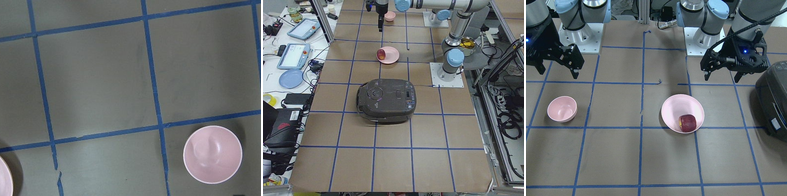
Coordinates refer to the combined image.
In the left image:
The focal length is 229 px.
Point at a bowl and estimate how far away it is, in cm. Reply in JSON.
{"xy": [212, 154], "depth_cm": 51.3}
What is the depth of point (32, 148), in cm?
50.8
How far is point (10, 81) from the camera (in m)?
0.50
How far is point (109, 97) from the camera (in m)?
0.50
